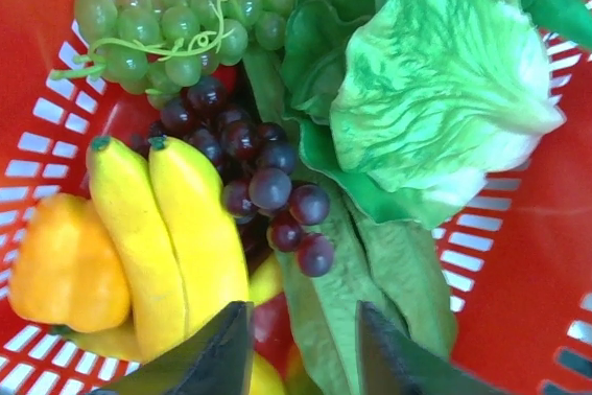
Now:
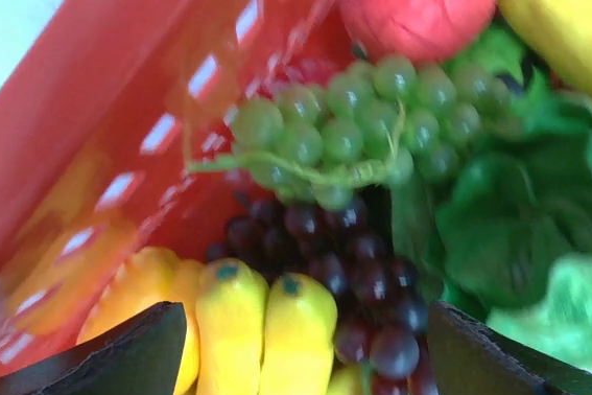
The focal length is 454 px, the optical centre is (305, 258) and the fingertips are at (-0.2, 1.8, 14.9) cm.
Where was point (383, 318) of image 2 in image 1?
[256, 168]
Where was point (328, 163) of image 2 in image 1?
[169, 40]
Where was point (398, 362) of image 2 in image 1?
[273, 194]
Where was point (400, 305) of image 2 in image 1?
[267, 152]
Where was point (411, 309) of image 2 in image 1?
[279, 154]
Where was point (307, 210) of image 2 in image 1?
[176, 104]
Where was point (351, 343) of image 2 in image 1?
[237, 198]
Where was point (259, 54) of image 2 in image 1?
out of view
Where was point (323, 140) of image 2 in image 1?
[158, 21]
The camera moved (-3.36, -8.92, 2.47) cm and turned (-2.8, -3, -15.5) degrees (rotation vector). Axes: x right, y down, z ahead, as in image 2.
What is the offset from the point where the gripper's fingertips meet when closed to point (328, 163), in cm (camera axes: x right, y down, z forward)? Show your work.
Same point in image 1: (169, 40)
Lens distortion: small
Without the rotation = (169, 40) rotated by (2.8, 3, 15.5) degrees = (258, -11)
Parallax in y = -11 - 163 = -174 px
Pixels from centre = -11 - 258 = -269 px
Depth = (focal length * move down - pixels from centre * move ahead) / parallax = (454 * (-8.92) - (-269) * 2.47) / (-174) = (-4049.68 - (-664.43)) / (-174) = -3385.25 / (-174) = 19.5 cm
Right of the camera = (x - centre x) * depth / focal length = (328 - 305) * 19.5 / 454 = 1.0 cm
Down from the camera = (y - centre y) * depth / focal length = (163 - 258) * 19.5 / 454 = -4.1 cm
Offset = (right, down, depth) - fingertips = (1.0, -4.1, 19.5) - (-0.2, 1.8, 14.9) = (1.2, -5.9, 4.6) cm
If I closed now, would that point be between the fingertips? no
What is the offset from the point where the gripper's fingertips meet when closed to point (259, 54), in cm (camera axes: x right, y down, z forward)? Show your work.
Same point in image 1: out of view, so can't triangulate
Depth by eye ≈ 18.8 cm
Right of the camera = (x - centre x) * depth / focal length = (259 - 305) * 18.8 / 454 = -1.9 cm
Down from the camera = (y - centre y) * depth / focal length = (54 - 258) * 18.8 / 454 = -8.4 cm
Offset = (right, down, depth) - fingertips = (-1.9, -8.4, 18.8) - (-0.2, 1.8, 14.9) = (-1.7, -10.2, 3.9) cm
If I closed now, would that point be between the fingertips? no
